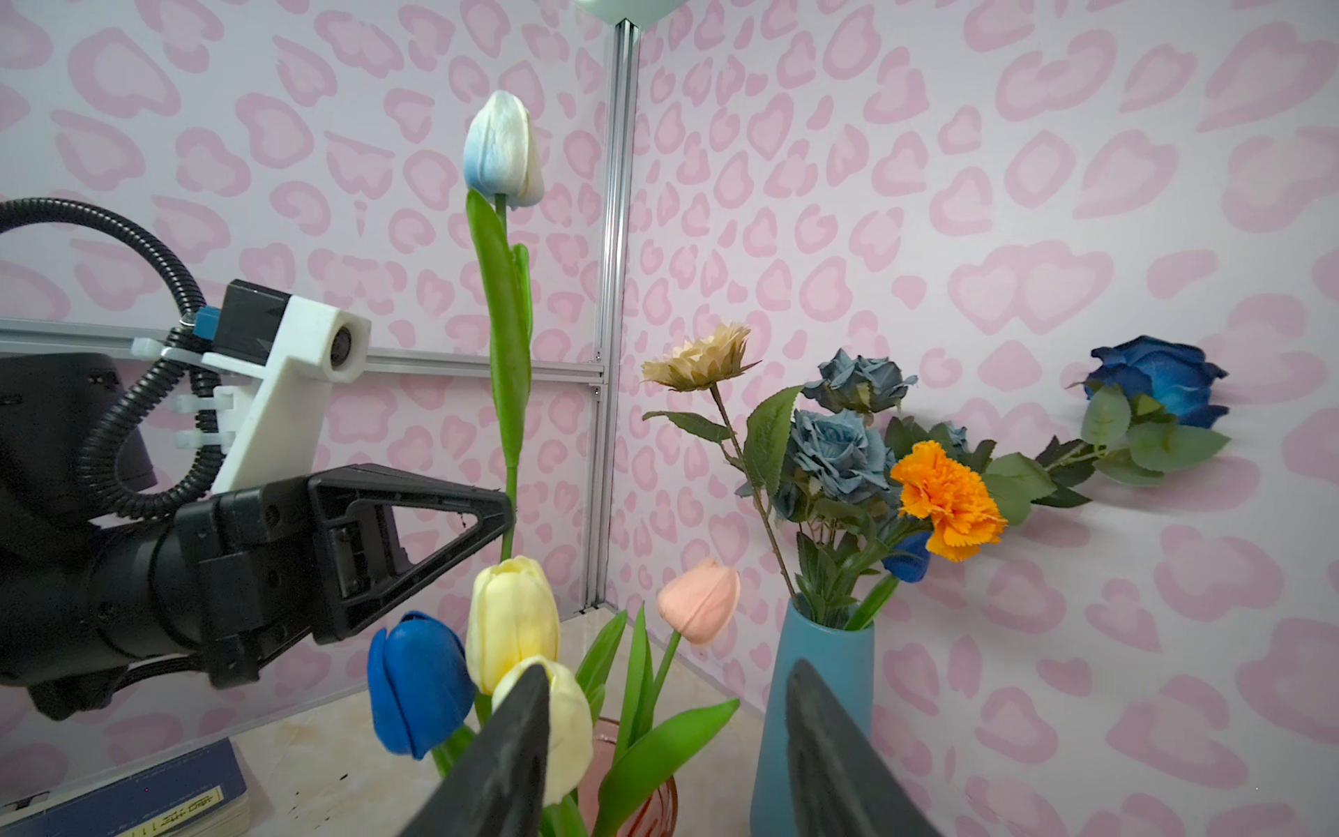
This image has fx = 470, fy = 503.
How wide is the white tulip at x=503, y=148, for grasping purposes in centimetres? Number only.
3.1
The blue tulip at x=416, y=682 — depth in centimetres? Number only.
16.3
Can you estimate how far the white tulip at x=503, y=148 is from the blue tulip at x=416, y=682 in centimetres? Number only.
19.5
